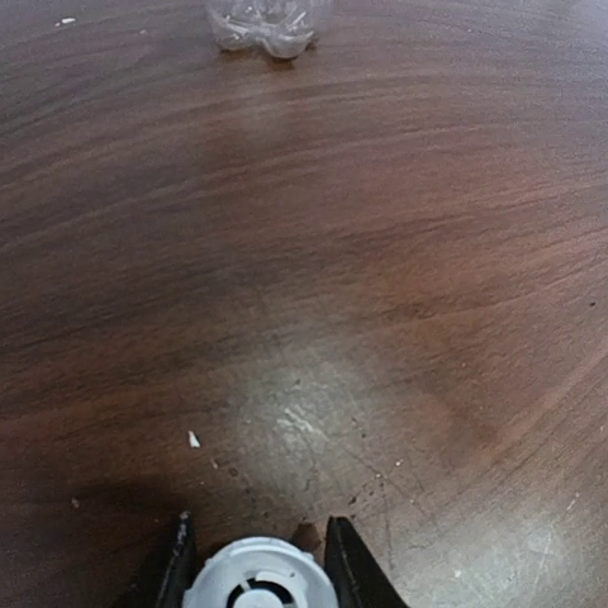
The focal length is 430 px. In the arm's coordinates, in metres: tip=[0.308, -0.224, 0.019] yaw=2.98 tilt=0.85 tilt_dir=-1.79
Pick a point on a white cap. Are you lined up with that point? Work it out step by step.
White cap: at (257, 573)
Spot straight below the gripper: (260, 537)
Offset right in the image ≈ -0.001 m
Offset up in the image ≈ -0.007 m
Image right, in the arm's axes = (cos(yaw), sin(yaw)) = (cos(2.98), sin(2.98)) = (-0.987, 0.161)
Image up, in the arm's axes = (-sin(yaw), cos(yaw)) = (-0.161, -0.987)
Move = offset right × image right + offset up × image up = -0.001 × (-0.987, 0.161) + (-0.007) × (-0.161, -0.987) = (0.002, 0.007) m
Goal = tip + move = (0.308, -0.224) + (0.002, 0.007) = (0.310, -0.217) m
Length of the move = √(0.002² + 0.007²) = 0.007 m
Lined up (within 0.02 m)? 0.007 < 0.02, so yes
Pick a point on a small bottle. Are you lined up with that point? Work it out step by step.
Small bottle: at (283, 25)
Spot straight below the gripper: (260, 537)
Offset right in the image ≈ 0.011 m
Offset up in the image ≈ 0.214 m
Image right, in the arm's axes = (cos(yaw), sin(yaw)) = (cos(2.98), sin(2.98)) = (-0.987, 0.161)
Image up, in the arm's axes = (-sin(yaw), cos(yaw)) = (-0.161, -0.987)
Move = offset right × image right + offset up × image up = 0.011 × (-0.987, 0.161) + 0.214 × (-0.161, -0.987) = (-0.045, -0.209) m
Goal = tip + move = (0.308, -0.224) + (-0.045, -0.209) = (0.263, -0.433) m
Length of the move = √((-0.045)² + (-0.209)²) = 0.214 m
Lined up (within 0.02 m)? 0.214 ≥ 0.02, so no
